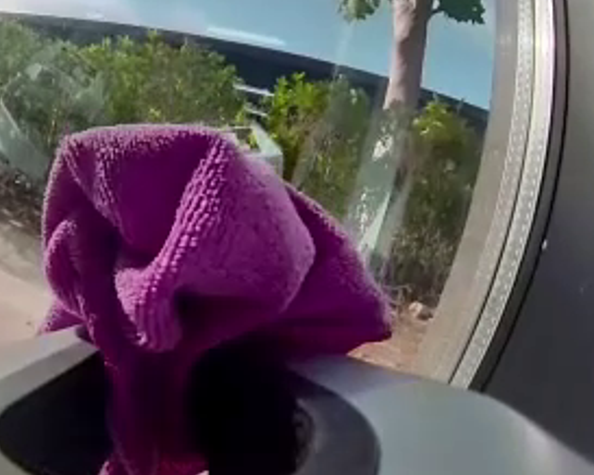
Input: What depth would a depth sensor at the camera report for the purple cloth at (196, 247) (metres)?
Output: around 0.074 m
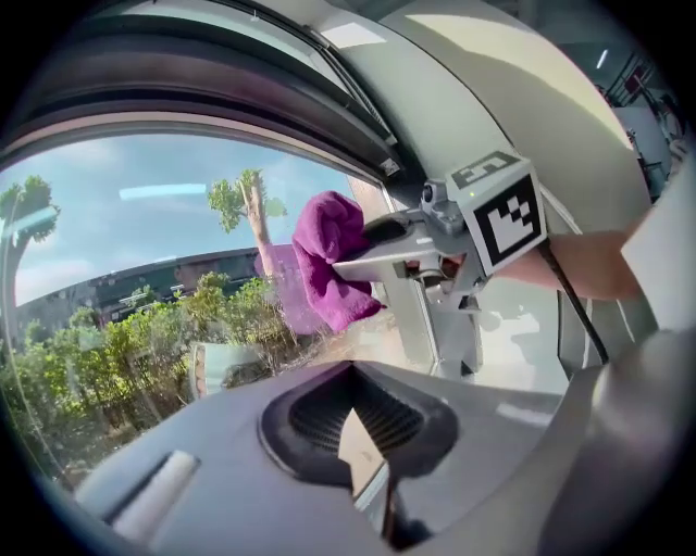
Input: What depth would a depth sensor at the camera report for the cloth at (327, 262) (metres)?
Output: around 0.155 m
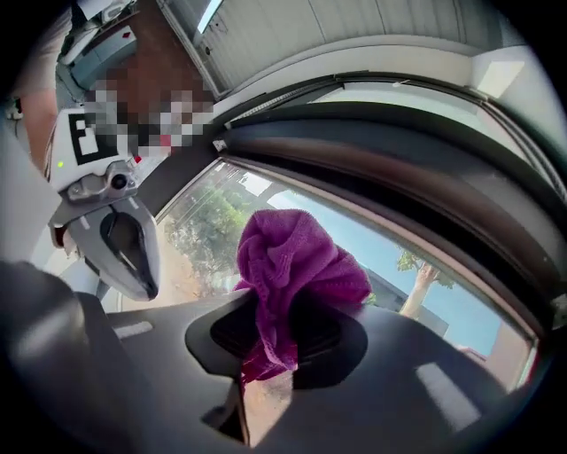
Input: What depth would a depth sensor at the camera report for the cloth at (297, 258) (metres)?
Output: around 0.082 m
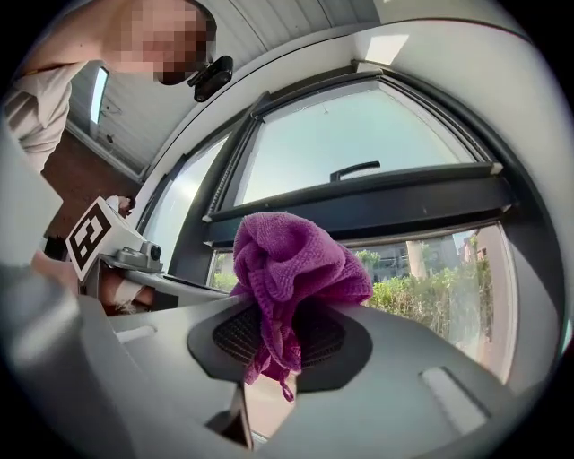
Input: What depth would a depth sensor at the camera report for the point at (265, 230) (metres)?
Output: around 0.080 m
